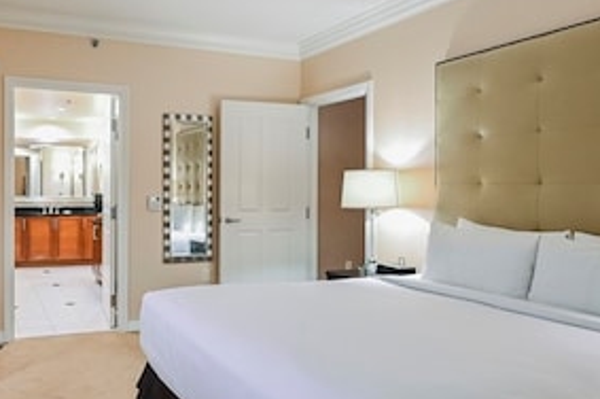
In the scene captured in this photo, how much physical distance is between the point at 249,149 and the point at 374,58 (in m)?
1.34

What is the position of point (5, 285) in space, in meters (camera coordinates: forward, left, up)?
(3.94, 2.38, -0.69)

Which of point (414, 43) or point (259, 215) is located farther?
point (259, 215)

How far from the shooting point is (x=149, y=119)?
15.0 feet

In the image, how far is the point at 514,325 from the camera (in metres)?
2.38

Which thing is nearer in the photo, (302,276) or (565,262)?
(565,262)

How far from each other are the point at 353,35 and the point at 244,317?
309 cm

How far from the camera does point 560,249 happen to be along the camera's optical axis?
2.88 metres

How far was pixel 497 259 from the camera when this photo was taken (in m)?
3.08

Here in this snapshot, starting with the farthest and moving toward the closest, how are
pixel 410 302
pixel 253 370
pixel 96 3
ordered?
pixel 96 3
pixel 410 302
pixel 253 370

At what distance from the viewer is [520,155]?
3.35 meters

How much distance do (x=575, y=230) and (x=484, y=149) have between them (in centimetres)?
70

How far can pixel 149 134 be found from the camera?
4.57 metres

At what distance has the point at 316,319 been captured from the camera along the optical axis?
228cm

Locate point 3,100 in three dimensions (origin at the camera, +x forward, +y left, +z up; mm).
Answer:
(3880, 2365, 786)

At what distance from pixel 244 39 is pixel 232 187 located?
1.38 metres

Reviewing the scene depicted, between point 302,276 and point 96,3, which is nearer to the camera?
point 96,3

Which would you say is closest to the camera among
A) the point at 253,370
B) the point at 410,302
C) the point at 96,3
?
the point at 253,370

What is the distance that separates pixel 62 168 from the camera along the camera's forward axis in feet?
31.1

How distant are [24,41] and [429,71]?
3.09 m

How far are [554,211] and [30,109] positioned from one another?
23.6 feet

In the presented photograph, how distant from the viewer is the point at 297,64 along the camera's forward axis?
539 cm

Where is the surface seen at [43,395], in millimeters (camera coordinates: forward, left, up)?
(3036, 1572, -1196)
